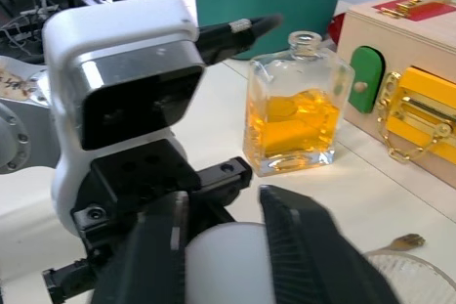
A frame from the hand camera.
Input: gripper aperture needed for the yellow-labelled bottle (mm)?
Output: 96 millimeters
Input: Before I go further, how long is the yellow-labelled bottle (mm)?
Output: 142 millimeters
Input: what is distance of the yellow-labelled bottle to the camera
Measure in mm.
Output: 372 millimeters
